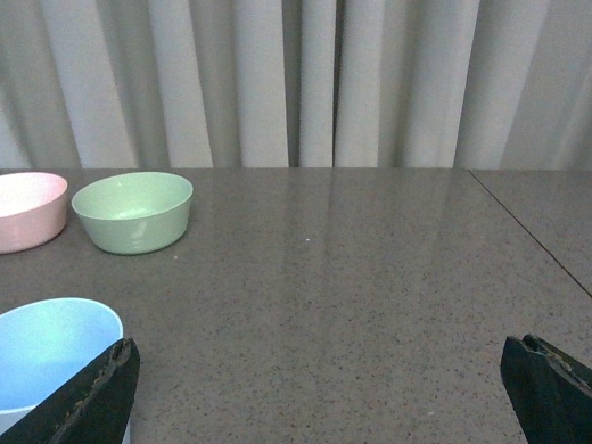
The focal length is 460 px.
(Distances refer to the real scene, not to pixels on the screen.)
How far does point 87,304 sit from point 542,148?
0.669 metres

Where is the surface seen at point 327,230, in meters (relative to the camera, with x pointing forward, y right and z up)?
(0.473, 0.032, -0.009)

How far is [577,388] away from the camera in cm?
7.9

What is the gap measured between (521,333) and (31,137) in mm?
648

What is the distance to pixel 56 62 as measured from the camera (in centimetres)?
56.5

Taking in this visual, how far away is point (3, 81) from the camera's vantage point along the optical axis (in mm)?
586

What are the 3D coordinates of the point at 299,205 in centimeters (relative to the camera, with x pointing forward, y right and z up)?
(52.4, 0.4, 1.8)

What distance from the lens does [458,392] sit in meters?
0.282

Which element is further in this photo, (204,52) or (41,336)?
(204,52)

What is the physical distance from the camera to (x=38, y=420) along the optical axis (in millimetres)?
68

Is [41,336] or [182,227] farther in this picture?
[182,227]

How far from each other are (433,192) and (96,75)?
0.448 metres

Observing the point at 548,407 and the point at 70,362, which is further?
the point at 70,362

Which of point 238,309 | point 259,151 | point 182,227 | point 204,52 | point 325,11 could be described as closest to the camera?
point 238,309

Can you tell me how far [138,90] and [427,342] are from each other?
0.500m

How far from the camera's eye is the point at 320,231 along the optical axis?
47.0 cm

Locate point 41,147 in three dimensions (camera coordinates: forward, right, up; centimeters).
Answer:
(63.8, -36.7, 10.8)

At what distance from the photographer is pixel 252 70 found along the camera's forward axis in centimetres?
58.3

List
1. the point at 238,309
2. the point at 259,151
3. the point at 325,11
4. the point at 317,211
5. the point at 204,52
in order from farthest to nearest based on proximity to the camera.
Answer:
the point at 259,151
the point at 204,52
the point at 325,11
the point at 317,211
the point at 238,309

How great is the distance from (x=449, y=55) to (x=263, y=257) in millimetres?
359

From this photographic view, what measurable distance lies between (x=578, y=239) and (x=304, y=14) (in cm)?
39.5

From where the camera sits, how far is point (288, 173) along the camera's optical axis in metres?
0.605

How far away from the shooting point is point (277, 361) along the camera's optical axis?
0.990ft
